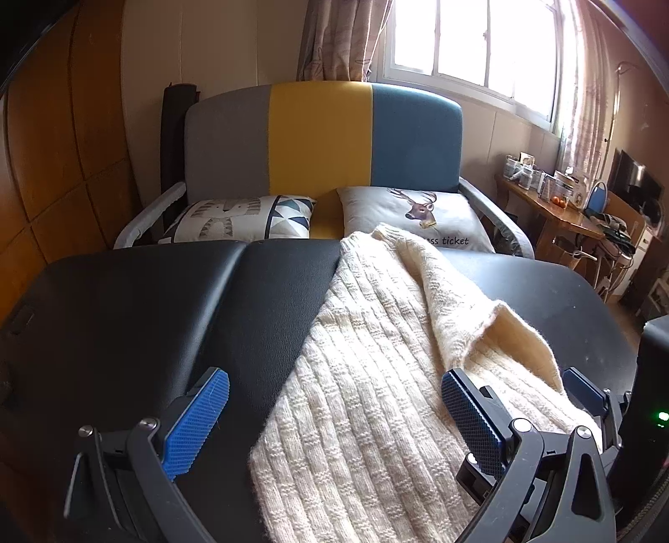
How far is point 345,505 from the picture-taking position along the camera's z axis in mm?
158

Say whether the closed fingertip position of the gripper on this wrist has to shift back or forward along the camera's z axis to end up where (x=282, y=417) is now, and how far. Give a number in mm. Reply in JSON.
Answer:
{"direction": "forward", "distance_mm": 83}

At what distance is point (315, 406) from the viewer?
22.4 centimetres

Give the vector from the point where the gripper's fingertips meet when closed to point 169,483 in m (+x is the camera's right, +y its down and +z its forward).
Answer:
(-0.041, 0.013, -0.089)

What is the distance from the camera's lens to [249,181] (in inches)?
33.94

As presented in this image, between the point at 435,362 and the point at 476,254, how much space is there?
318 mm

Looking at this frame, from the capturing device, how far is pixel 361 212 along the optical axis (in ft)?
2.459

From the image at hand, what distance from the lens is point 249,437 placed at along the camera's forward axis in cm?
21.1

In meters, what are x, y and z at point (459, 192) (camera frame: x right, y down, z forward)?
(0.512, -0.414, 0.906)

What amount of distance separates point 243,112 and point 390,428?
1027mm

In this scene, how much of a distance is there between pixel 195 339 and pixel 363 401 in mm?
209

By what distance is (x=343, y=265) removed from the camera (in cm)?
37.0

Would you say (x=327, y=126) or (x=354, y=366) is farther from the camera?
(x=327, y=126)

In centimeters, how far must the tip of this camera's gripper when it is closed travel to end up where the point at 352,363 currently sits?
13.3

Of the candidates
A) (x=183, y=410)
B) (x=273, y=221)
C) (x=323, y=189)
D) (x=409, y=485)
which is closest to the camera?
(x=183, y=410)

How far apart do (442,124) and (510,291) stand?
2.530 ft

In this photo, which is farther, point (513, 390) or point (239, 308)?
point (239, 308)

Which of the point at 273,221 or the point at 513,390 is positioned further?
the point at 273,221

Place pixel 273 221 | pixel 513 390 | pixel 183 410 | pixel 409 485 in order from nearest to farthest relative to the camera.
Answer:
1. pixel 183 410
2. pixel 409 485
3. pixel 513 390
4. pixel 273 221

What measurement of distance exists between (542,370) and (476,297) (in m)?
0.130

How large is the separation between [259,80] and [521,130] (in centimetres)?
138.5

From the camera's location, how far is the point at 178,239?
0.654 m

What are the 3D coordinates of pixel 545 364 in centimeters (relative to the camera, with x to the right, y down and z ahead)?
(25.1, 8.2, 22.3)

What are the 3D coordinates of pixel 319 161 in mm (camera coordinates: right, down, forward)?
(-48, -478, 839)

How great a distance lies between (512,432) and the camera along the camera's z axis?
0.063 metres

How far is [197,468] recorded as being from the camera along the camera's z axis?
17.4cm

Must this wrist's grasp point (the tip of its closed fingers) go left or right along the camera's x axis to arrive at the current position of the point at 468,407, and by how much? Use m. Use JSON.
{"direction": "right", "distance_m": 0.055}
